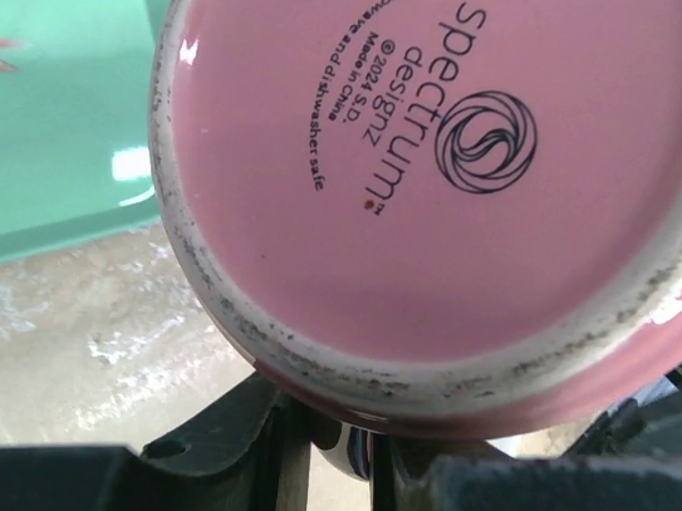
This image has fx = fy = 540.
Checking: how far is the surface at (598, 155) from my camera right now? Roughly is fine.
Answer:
7 centimeters
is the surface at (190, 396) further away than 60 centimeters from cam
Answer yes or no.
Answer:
No
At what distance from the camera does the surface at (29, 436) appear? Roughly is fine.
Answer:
29 centimeters
